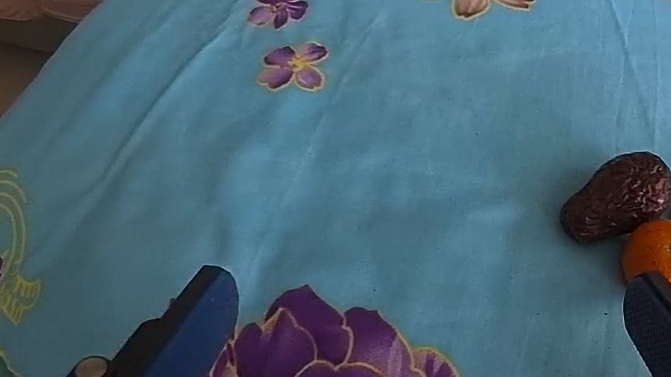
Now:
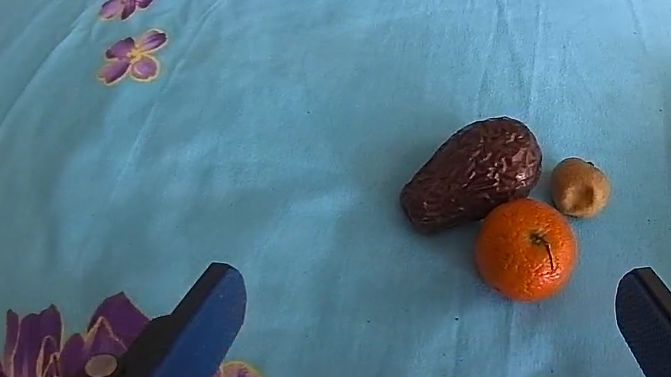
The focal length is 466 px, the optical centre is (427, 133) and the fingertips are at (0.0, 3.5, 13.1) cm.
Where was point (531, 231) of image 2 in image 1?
[670, 244]
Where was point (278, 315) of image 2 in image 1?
[461, 309]
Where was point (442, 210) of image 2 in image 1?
[600, 225]
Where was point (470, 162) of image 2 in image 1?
[624, 187]
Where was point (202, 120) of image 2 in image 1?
[376, 133]
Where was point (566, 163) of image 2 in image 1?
out of view
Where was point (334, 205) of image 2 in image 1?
[503, 217]
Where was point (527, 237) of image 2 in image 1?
[668, 248]
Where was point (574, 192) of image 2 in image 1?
out of view
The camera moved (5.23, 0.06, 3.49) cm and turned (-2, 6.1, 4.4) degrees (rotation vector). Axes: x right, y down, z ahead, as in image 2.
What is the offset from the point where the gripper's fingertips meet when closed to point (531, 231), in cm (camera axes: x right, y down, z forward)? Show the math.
Match in image 1: (670, 244)
Lens distortion: too large to triangulate
Depth ≈ 15.2 cm
Right of the camera = (x - centre x) * depth / focal length = (531 - 427) * 15.2 / 466 = 3.4 cm
Down from the camera = (y - centre y) * depth / focal length = (231 - 133) * 15.2 / 466 = 3.2 cm
From the fingertips = (right, down, depth) - fingertips = (3.4, 3.2, 15.2) - (0.0, 3.5, 13.1) = (3.4, -0.3, 2.1) cm
Would the fingertips close on that exact spot? no
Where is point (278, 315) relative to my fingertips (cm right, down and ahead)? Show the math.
Match in image 1: (461, 309)
Lens distortion: too large to triangulate
Depth ≈ 15.0 cm
Right of the camera ≈ -5.3 cm
Down from the camera ≈ 6.4 cm
From the fingertips = (right, down, depth) - fingertips = (-5.3, 6.4, 15.0) - (0.0, 3.5, 13.1) = (-5.3, 2.9, 1.9) cm
Would the fingertips close on that exact spot? no
